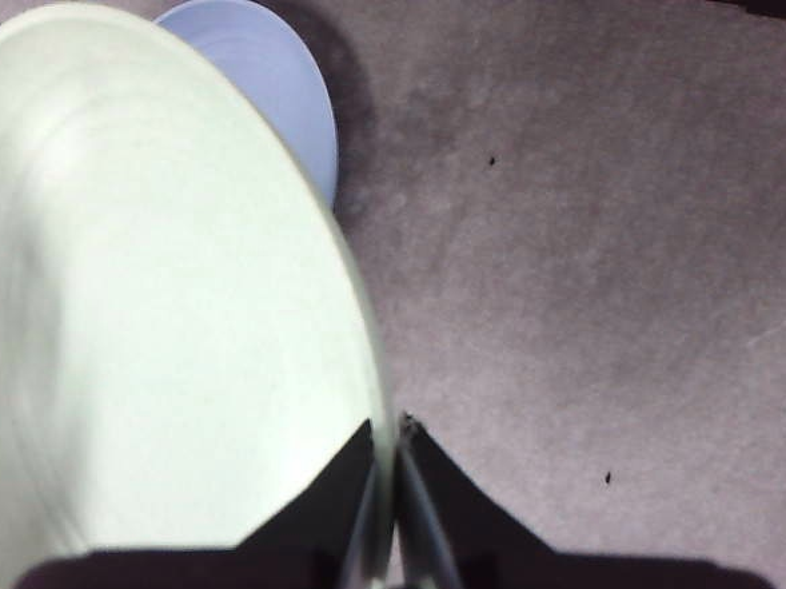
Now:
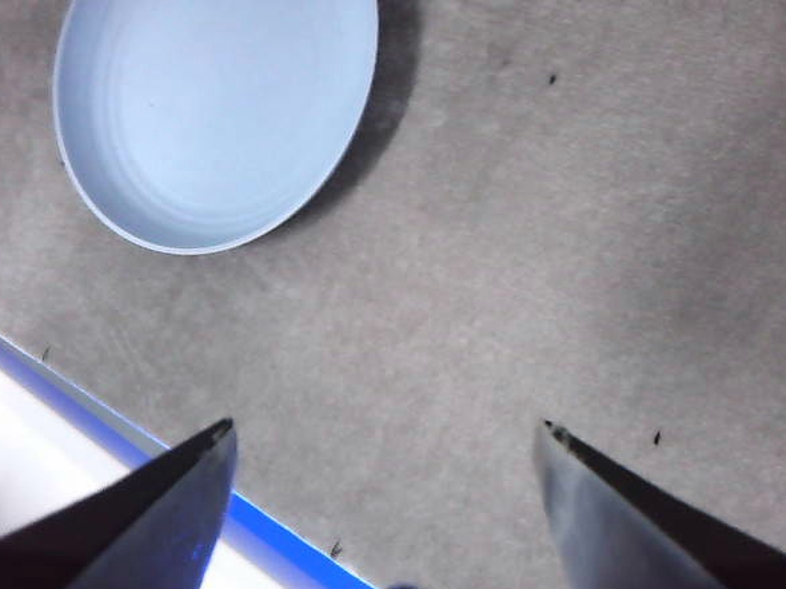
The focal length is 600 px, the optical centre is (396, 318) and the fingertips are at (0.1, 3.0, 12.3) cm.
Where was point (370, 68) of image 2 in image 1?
[334, 161]
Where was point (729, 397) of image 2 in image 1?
[667, 439]
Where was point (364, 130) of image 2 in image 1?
[341, 214]
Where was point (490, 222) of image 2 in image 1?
[451, 289]
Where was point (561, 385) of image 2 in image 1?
[523, 432]
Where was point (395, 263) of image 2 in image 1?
[376, 329]
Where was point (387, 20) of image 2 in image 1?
[349, 116]
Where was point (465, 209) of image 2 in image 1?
[428, 278]
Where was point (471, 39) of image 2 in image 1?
[420, 129]
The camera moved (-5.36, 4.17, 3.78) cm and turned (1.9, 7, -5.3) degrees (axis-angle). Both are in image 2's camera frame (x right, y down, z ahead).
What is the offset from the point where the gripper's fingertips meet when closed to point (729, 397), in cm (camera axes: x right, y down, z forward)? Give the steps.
In image 1: (667, 439)
Lens distortion: small
Corrected for the turn = (667, 439) rotated by (-1.9, -7, 5.3) degrees = (572, 474)
Parallax in x = 572 − 729 = -157 px
Pixels from centre = 572 − 396 = 176 px
Depth = (focal length × move right − pixels from centre × move ahead) ÷ parallax = (600 × (-5.36) − 176 × 3.78) ÷ (-157) = (-3216 − 665.28) ÷ (-157) = -3881.28 ÷ (-157) = 24.7 cm
Right of the camera = (x − centre x) × depth ÷ focal length = (729 − 396) × 24.7 ÷ 600 = 13.7 cm
Down from the camera = (y − centre y) × depth ÷ focal length = (397 − 318) × 24.7 ÷ 600 = 3.3 cm
Offset = (right, down, depth) − fingertips = (13.7, 3.3, 24.7) − (0.1, 3.0, 12.3) = (13.6, 0.3, 12.4) cm
Between the fingers? no
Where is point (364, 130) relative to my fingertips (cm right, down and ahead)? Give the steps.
In image 1: (341, 214)
Lens distortion: small
Corrected for the turn = (341, 214) rotated by (-1.9, -7, 5.3) degrees = (276, 225)
Parallax in y = 225 − 130 = 95 px
Pixels from centre = 225 − 318 = -93 px
Depth = (focal length × move down − pixels from centre × move ahead) ÷ parallax = (600 × 4.17 − (-93) × 3.78) ÷ 95 = (2502 − (-351.54)) ÷ 95 = 2853.54 ÷ 95 = 30.0 cm
Right of the camera = (x − centre x) × depth ÷ focal length = (364 − 396) × 30.0 ÷ 600 = -1.6 cm
Down from the camera = (y − centre y) × depth ÷ focal length = (130 − 318) × 30.0 ÷ 600 = -9.4 cm
Offset = (right, down, depth) − fingertips = (-1.6, -9.4, 30.0) − (0.1, 3.0, 12.3) = (-1.7, -12.4, 17.7) cm
Between the fingers? no
